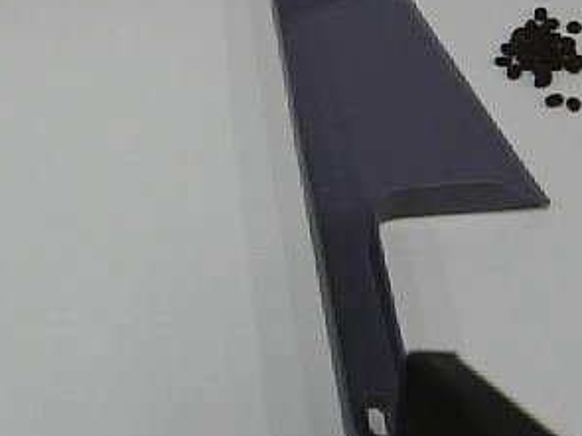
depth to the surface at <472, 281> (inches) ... 17.7
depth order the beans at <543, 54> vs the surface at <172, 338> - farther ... beans at <543, 54>
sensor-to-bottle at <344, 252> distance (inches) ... No bottle in view.
